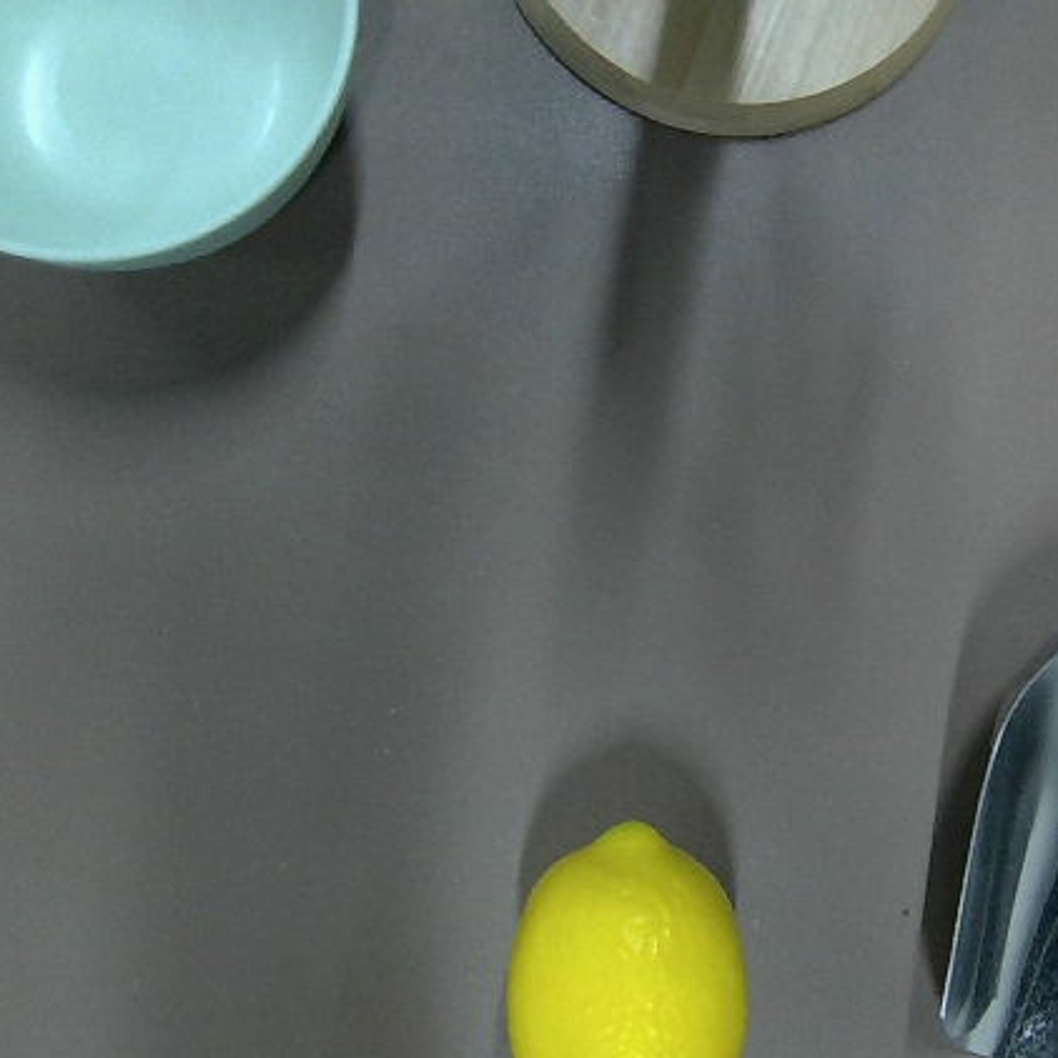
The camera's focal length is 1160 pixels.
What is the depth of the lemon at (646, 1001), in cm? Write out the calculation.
Real span ≈ 6.2 cm
Edges: (507, 1001), (748, 1001)
Span in pixels = 748 - 507 = 241 px
Distance from the camera = focal length · real span / span in pixels = 1160 · 6.2 / 241 = 29.8 cm
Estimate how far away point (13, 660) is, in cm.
33.7
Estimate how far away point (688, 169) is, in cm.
35.3
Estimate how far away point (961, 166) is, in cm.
35.9
